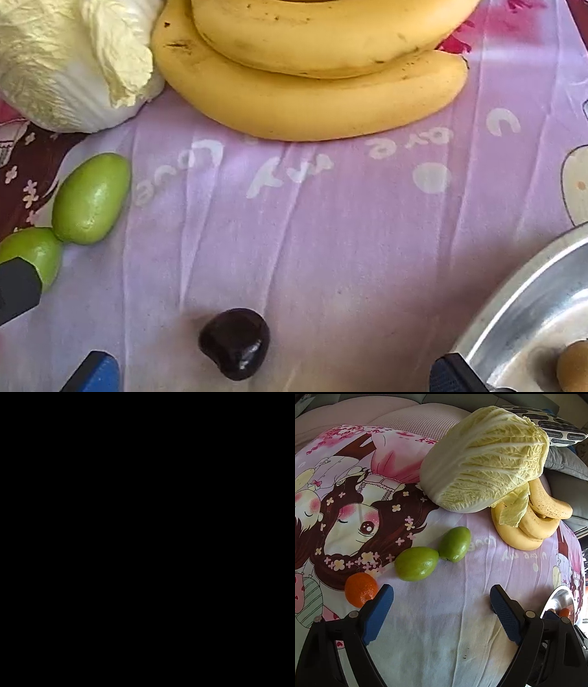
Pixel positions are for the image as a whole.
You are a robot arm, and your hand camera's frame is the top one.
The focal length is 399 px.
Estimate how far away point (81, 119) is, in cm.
20.3
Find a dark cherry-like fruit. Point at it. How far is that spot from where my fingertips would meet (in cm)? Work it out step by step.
Where the fingertips would meet: pixel (273, 349), depth ≈ 12.9 cm
Dark cherry-like fruit: pixel (233, 343), depth ≈ 16.0 cm
Ahead = object depth - fingertip depth = 16.0 - 12.9 = 3.1 cm
Right of the fingertips ≈ -1.6 cm
Down from the fingertips ≈ 0.6 cm
Straight-line distance = sqrt(ahead^2 + right^2 + down^2) = sqrt(3.1^2 + (-1.6)^2 + 0.6^2) = 3.5 cm
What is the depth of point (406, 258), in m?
0.17
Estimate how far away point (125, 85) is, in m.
0.15
